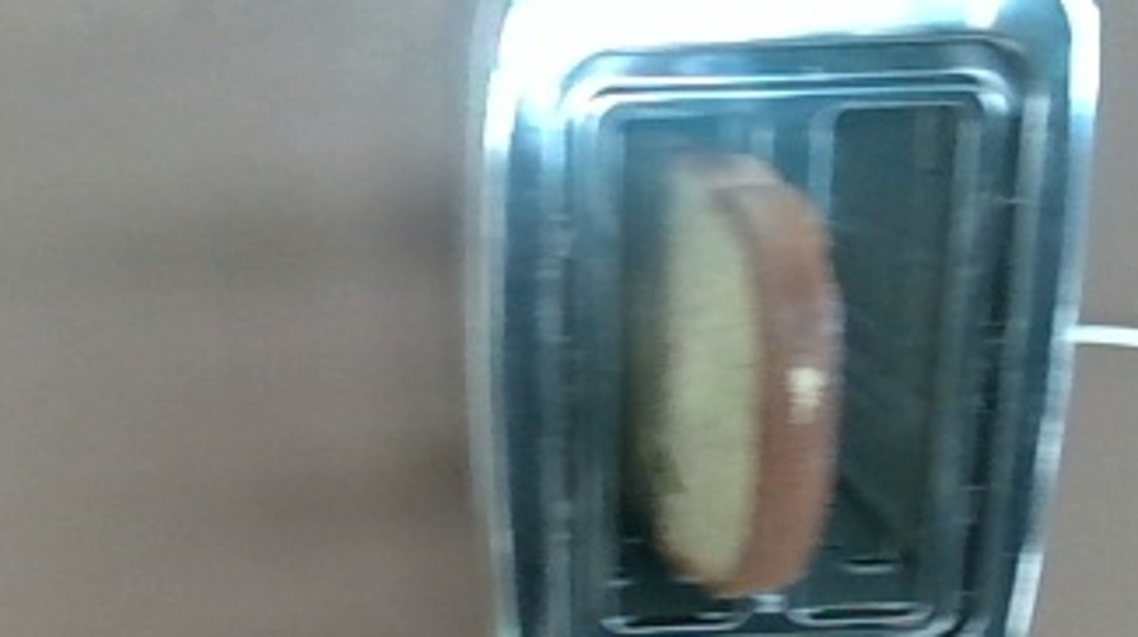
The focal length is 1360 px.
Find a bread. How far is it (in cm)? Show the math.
Pixel: (737, 306)
Endpoints: (735, 155), (735, 593)
Apparent span = 593 - 155 = 438 px
Physical span ≈ 10.6 cm
Distance = focal length × physical span / apparent span = 1360 × 10.6 / 438 = 32.9 cm
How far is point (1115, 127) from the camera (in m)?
0.514
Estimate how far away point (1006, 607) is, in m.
0.382
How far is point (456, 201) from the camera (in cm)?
51.7
